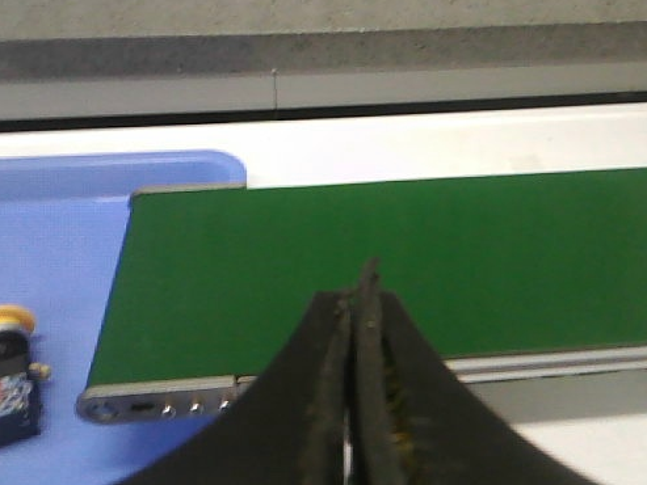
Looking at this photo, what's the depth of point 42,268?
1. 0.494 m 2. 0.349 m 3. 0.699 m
1.
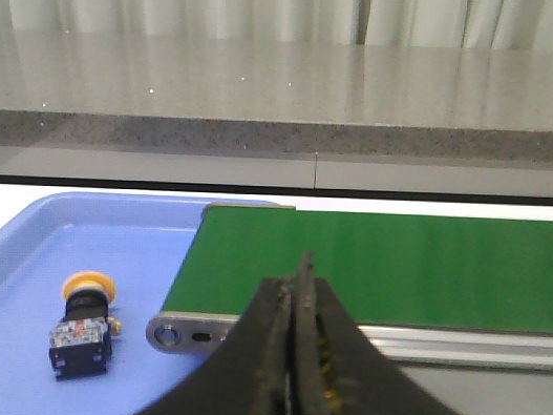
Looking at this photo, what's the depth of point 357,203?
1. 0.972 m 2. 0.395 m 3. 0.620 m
3.
